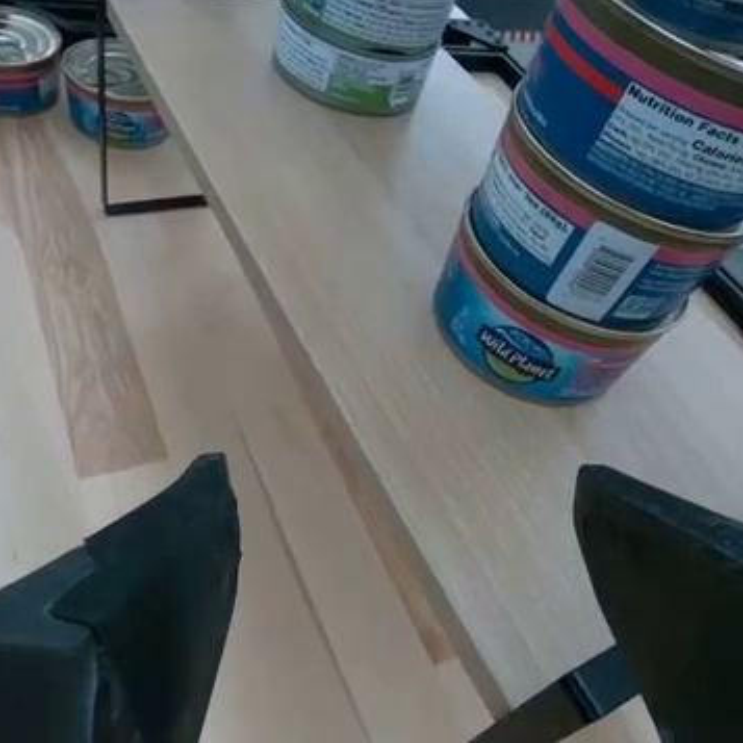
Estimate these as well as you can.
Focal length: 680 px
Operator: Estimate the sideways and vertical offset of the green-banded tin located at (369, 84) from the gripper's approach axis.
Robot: Move the gripper 0.003 m left and 0.072 m up.
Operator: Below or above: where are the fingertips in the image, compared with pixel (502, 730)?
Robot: The fingertips appear above pixel (502, 730) in the image.
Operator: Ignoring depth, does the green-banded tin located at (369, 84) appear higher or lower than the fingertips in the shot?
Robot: In the shot, the green-banded tin located at (369, 84) appears higher than the fingertips.
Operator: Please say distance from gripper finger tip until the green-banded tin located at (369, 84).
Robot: I estimate 0.274 m.
